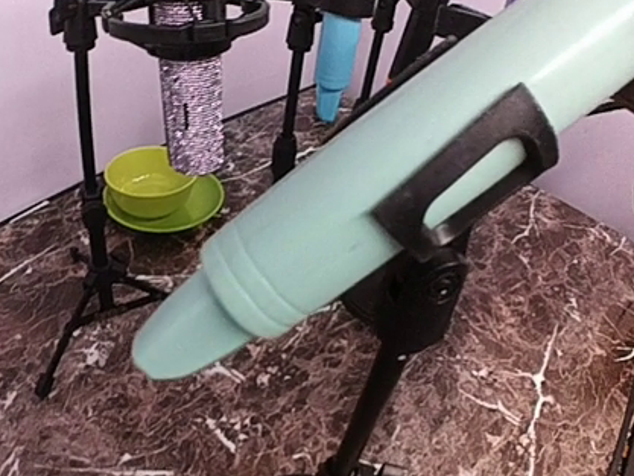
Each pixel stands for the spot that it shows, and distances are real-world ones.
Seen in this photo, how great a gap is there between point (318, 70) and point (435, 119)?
36.1 centimetres

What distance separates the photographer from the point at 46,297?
19.21 inches

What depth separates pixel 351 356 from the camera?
1.639ft

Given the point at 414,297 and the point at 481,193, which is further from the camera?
the point at 414,297

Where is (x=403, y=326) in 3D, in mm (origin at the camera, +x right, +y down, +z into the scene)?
(28, 28, 166)

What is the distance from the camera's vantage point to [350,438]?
0.743ft

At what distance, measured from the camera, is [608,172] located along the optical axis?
0.82 m

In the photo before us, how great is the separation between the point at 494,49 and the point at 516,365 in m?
0.49

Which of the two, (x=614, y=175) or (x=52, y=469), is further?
(x=614, y=175)

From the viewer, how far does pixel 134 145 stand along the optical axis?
0.73m

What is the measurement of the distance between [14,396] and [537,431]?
19.37 inches

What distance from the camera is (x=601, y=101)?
0.11 meters

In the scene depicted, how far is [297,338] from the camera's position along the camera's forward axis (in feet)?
1.66

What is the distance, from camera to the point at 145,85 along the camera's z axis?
27.24 inches

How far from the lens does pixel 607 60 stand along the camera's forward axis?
100mm

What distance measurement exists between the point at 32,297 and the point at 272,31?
1.975 feet

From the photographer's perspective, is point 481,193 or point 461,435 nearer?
point 481,193

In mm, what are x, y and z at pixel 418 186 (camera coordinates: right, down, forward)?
(20, -10, 103)

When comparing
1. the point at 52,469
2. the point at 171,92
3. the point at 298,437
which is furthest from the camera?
the point at 298,437

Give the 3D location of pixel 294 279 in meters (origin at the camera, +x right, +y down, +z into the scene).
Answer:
(-0.005, 0.009, 0.112)

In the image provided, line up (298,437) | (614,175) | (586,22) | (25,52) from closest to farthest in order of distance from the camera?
(586,22) → (298,437) → (25,52) → (614,175)

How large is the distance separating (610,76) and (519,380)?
0.47m

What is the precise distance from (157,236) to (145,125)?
22.5cm
